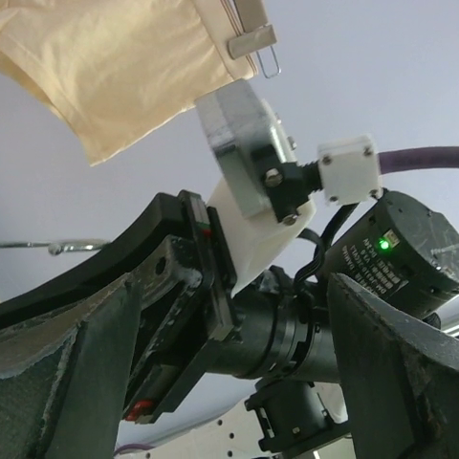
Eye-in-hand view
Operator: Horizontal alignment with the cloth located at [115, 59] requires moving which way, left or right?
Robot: Left.
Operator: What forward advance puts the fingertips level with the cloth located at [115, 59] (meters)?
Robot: Roughly 0.312 m.
